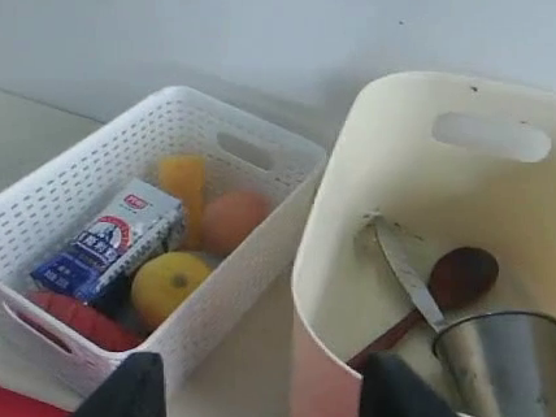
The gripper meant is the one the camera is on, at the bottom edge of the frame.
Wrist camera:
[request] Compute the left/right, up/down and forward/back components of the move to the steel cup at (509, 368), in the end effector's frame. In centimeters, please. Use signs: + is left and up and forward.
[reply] [-13.7, -12.4, 19.7]
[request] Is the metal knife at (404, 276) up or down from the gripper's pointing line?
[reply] down
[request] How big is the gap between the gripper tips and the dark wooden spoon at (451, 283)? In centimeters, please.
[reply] 35.7
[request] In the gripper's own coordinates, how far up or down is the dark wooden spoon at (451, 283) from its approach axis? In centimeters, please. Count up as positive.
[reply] -12.6
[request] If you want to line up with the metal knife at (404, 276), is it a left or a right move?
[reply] right
